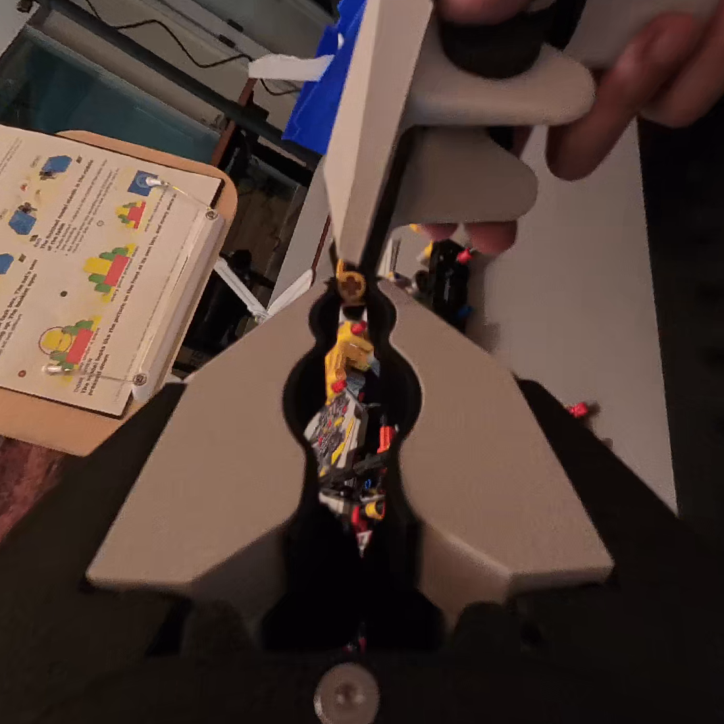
Depth reading at the surface at (x=663, y=267)?
[a] 9.8 cm
[b] 5.3 cm
[c] 18.1 cm
c
Can you measure the surface at (x=458, y=482) to the surface at (x=663, y=267)?
[a] 14.6 cm
[b] 10.2 cm
a
Next: the surface at (x=565, y=553) or the surface at (x=316, y=198), which is closer to the camera?
[a] the surface at (x=565, y=553)
[b] the surface at (x=316, y=198)
a
